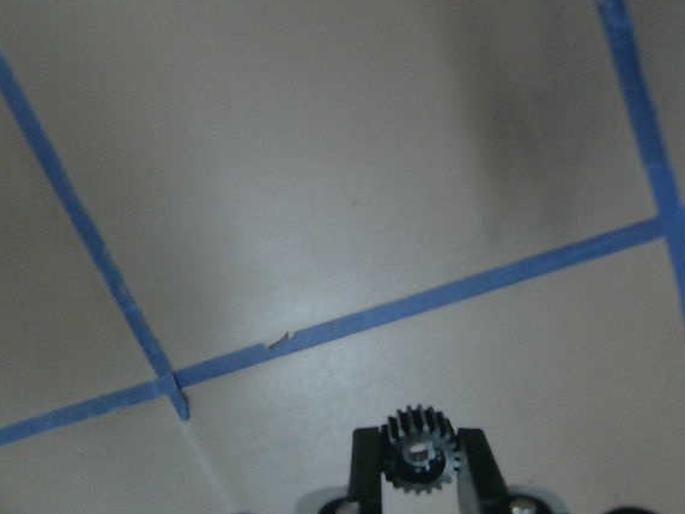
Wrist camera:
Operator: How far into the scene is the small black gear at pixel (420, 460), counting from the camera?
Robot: 0.141 m
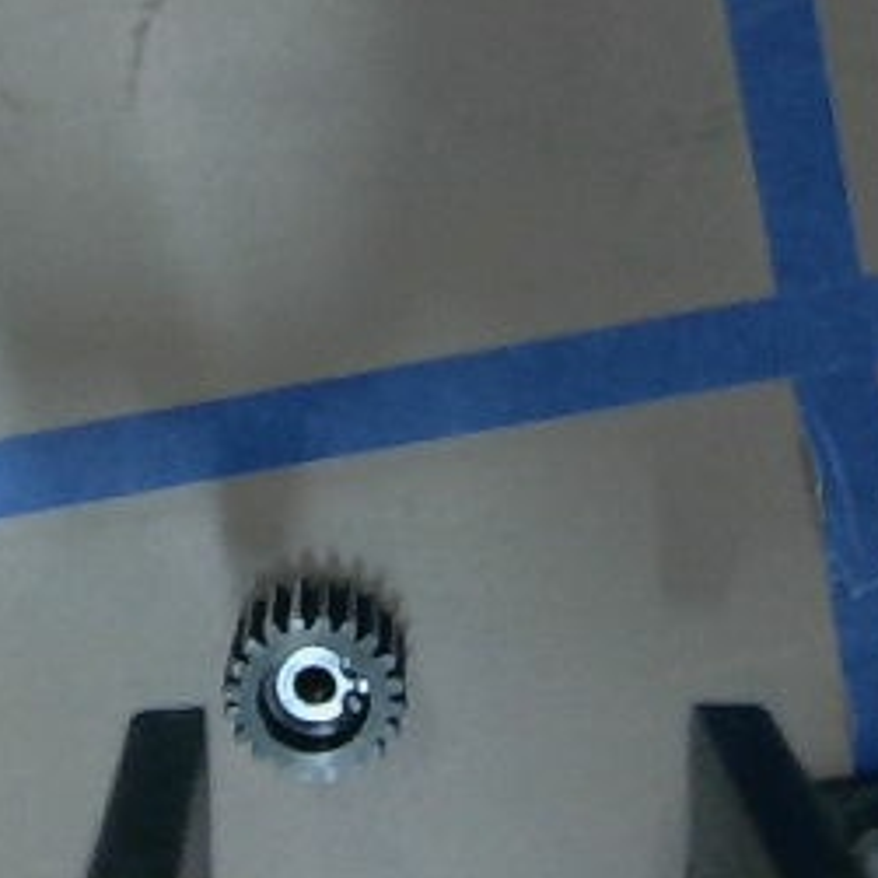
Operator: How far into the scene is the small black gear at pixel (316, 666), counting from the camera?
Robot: 0.195 m
